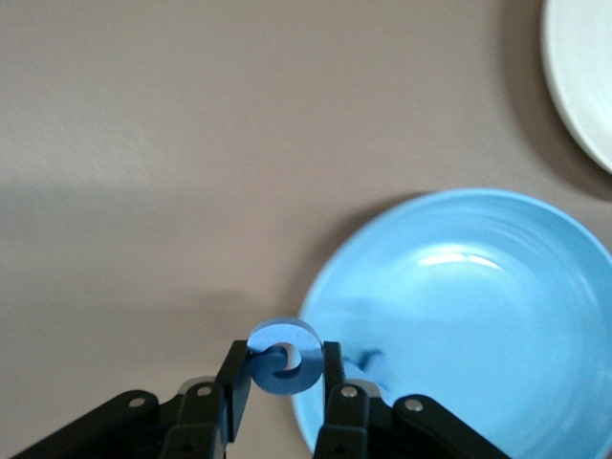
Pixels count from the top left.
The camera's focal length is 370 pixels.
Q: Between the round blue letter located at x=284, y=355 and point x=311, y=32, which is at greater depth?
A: point x=311, y=32
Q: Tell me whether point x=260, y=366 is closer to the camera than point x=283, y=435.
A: yep
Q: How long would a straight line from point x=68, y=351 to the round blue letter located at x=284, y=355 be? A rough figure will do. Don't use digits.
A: fifteen centimetres
